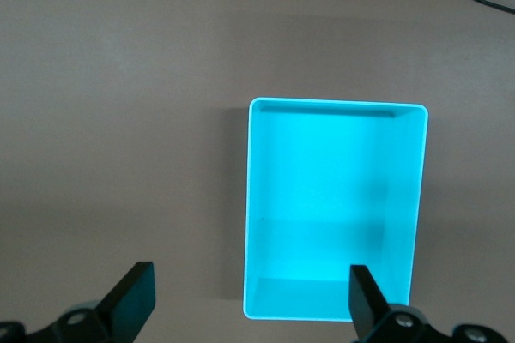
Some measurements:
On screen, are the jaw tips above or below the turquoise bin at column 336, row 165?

Below.

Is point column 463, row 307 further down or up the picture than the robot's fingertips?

Down.

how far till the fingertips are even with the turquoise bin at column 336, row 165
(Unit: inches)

Approx. 15.5 inches.

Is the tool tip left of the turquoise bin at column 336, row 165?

Yes

